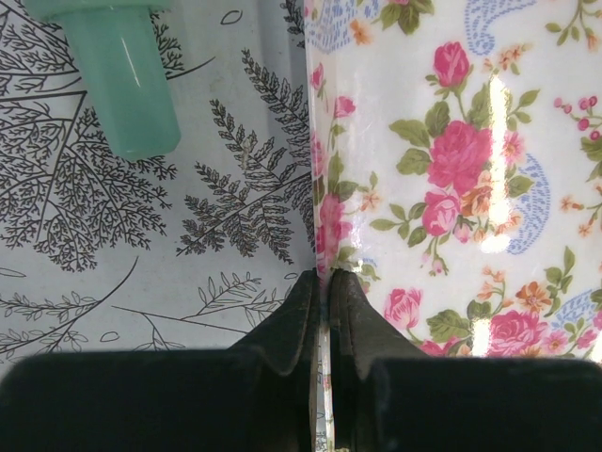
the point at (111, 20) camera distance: 9.7 centimetres.
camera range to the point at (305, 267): 15.3 centimetres.
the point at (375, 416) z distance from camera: 3.5 centimetres.
